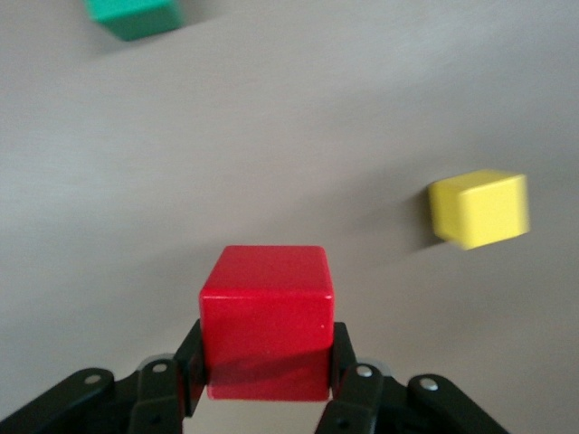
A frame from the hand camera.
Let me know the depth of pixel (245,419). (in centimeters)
36.1cm
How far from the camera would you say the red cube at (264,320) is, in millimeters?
128mm
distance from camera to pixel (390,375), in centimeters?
11.9cm
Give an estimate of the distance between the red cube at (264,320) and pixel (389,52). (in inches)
10.1in
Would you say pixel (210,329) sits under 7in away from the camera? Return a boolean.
true
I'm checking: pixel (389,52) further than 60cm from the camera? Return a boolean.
false
